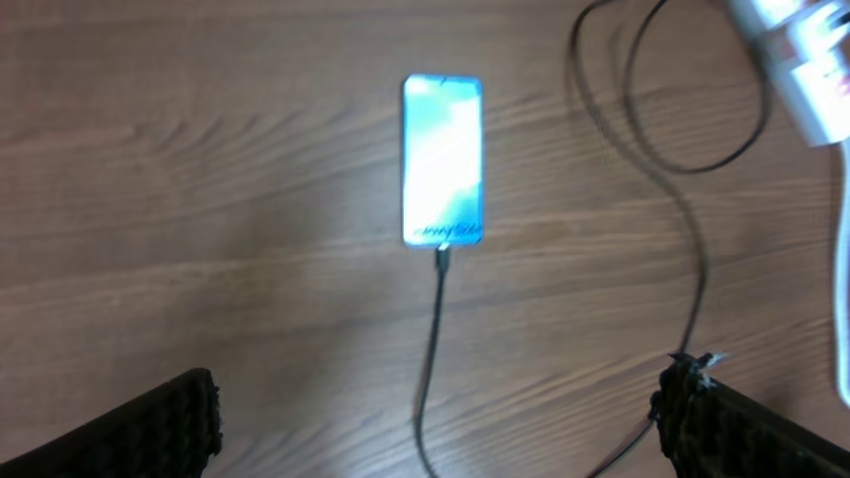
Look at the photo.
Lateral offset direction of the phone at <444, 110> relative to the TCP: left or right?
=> right
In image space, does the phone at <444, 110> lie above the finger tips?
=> yes
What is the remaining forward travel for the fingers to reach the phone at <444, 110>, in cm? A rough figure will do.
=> 35
